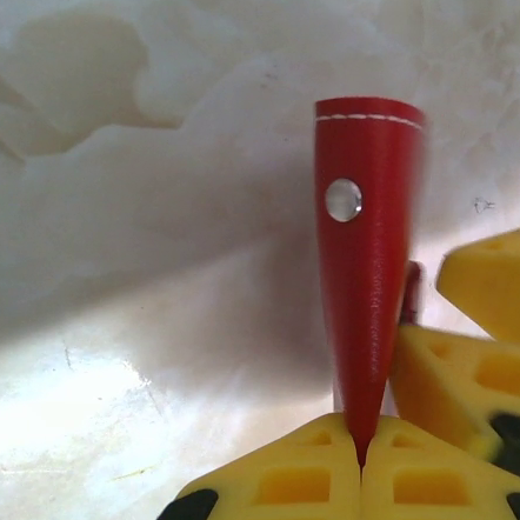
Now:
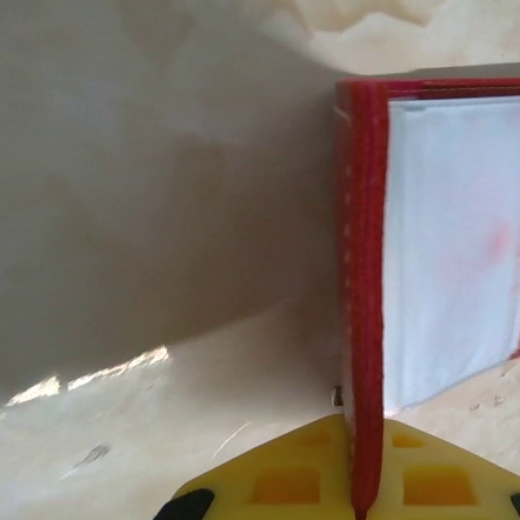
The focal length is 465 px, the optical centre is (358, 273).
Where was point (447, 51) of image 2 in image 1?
[218, 149]
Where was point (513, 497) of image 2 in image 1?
on the gripper
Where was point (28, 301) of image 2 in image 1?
out of view
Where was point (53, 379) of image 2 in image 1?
out of view
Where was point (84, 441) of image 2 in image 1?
out of view
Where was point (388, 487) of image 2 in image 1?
on the gripper
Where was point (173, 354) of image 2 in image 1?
out of view
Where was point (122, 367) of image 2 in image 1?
out of view
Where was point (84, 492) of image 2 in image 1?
out of view
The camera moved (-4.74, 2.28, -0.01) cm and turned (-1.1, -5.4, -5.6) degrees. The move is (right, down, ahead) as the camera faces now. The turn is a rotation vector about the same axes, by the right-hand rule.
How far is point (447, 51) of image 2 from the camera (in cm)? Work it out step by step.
Same point in image 1: (218, 149)
Lens distortion: small
Without the rotation = (218, 149) rotated by (1.1, 5.4, 5.6) degrees = (277, 131)
Parallax in x = 277 − 447 = -170 px
Pixels from centre = 277 − 358 = -81 px
Depth = (focal length × move right − pixels from centre × move ahead) / parallax = (465 × (-4.74) − (-81) × (-0.01)) / (-170) = (-2204.1 − 0.81) / (-170) = -2204.91 / (-170) = 13.0 cm
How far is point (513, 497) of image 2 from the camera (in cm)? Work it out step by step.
Same point in image 1: it moves with the camera, so can't triangulate
Depth by eye ≈ 6.2 cm
